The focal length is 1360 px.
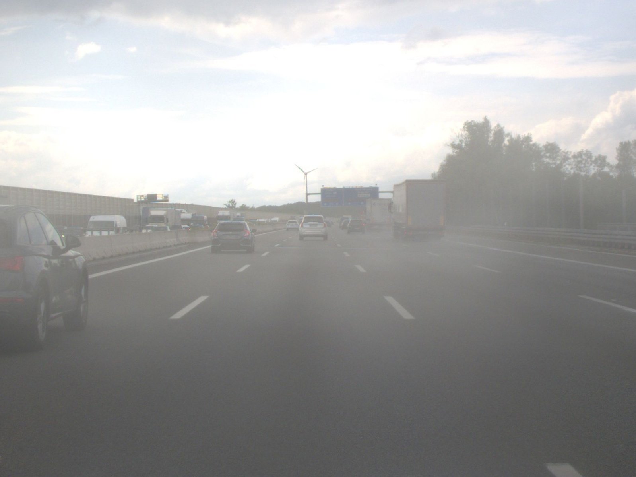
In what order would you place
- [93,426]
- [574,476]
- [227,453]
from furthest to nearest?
[93,426], [227,453], [574,476]

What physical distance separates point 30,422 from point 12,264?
10.0 ft

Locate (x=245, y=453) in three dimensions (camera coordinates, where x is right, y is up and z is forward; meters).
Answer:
(-0.47, -1.37, 8.75)

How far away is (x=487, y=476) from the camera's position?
26.1 ft

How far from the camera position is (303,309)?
22.1 m

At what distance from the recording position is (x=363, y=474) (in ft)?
26.5

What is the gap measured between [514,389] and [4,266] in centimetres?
498

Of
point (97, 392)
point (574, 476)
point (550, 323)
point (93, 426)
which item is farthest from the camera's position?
point (550, 323)

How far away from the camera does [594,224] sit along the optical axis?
79.4 meters

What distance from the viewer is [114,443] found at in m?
9.12

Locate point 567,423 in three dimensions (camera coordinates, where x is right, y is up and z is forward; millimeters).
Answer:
(1819, -1337, 9939)

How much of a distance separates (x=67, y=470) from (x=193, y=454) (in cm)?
87

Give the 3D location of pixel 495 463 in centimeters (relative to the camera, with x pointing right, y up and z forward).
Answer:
(109, -138, 837)

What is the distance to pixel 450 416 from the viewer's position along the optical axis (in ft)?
34.1

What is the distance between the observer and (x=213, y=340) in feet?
54.6

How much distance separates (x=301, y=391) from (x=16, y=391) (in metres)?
2.52

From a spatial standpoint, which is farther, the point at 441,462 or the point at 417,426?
the point at 417,426

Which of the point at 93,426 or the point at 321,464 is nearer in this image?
the point at 321,464

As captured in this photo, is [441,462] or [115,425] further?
[115,425]

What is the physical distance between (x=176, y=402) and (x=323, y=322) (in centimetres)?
815

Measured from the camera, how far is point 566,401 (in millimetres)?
11247

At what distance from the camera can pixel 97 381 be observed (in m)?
12.5

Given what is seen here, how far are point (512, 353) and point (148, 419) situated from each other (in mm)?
5998
